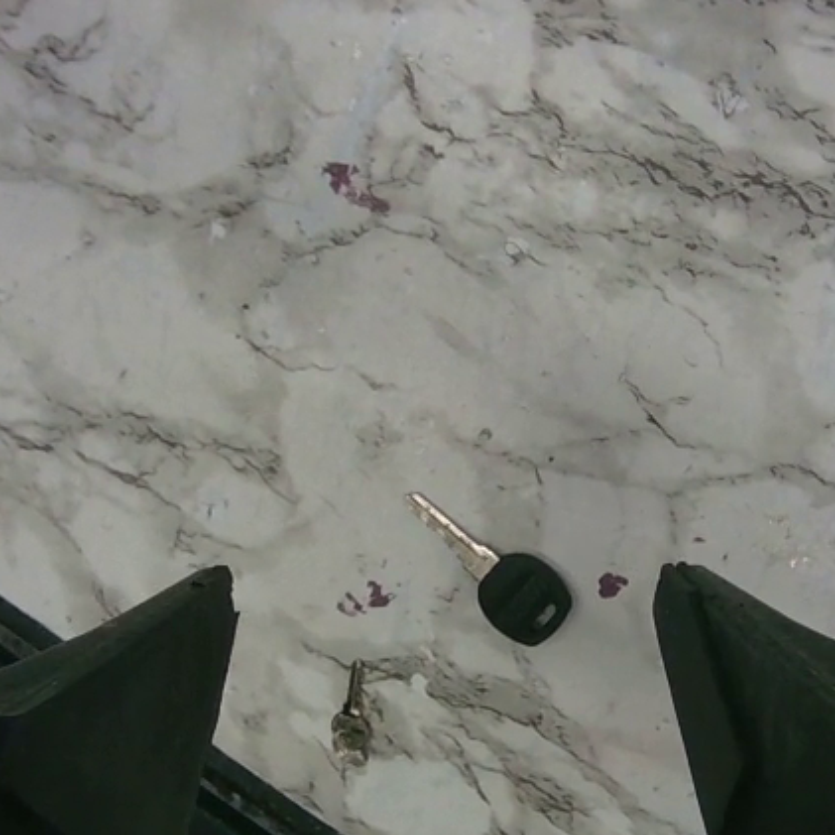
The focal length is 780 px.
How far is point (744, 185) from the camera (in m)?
0.209
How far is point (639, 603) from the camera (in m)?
0.240
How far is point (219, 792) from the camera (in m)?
0.304
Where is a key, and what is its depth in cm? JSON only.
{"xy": [352, 732], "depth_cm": 27.6}
